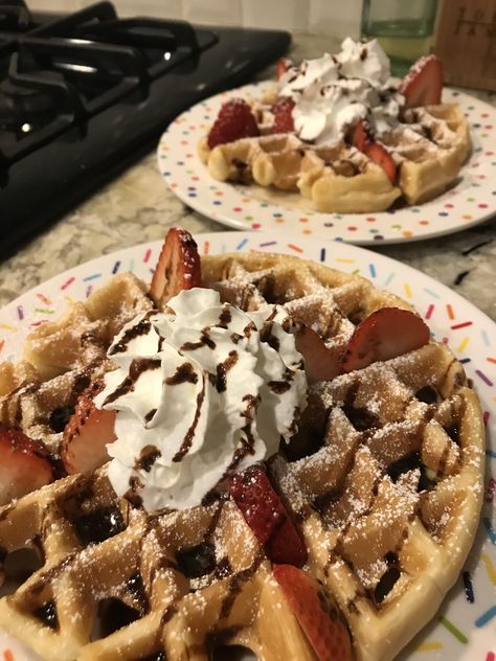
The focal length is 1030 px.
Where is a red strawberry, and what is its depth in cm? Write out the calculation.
Pixel: (267, 517)
Edge pixels: (240, 473), (297, 566)
Apparent size = sqrt((297 - 240)^2 + (566 - 473)^2) = 109 px
Actual size ≈ 3.8 cm
Distance = focal length * actual size / apparent size = 1030 * 3.8 / 109 = 35.9 cm
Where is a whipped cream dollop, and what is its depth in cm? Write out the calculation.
Pixel: (200, 396)
Edge pixels: (118, 495), (275, 306)
Apparent size = sqrt((275 - 118)^2 + (495 - 306)^2) = 246 px
Actual size ≈ 8.8 cm
Distance = focal length * actual size / apparent size = 1030 * 8.8 / 246 = 36.8 cm
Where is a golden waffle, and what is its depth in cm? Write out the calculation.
Pixel: (348, 166)
Edge pixels: (208, 171), (468, 154)
Apparent size = sqrt((468 - 208)^2 + (171 - 154)^2) = 261 px
Actual size ≈ 14.9 cm
Distance = focal length * actual size / apparent size = 1030 * 14.9 / 261 = 58.8 cm
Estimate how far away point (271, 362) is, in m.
0.381
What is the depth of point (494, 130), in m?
0.656
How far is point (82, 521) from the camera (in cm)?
38.5
